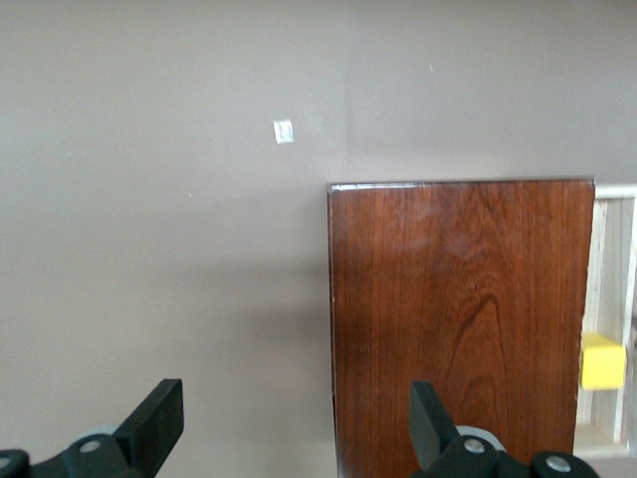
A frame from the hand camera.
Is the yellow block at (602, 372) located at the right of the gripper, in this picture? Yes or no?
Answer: Yes.
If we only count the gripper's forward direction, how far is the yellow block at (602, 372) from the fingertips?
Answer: Around 272 millimetres to go.
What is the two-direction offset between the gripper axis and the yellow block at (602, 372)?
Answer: You'd move 337 millimetres to the right and 113 millimetres down.
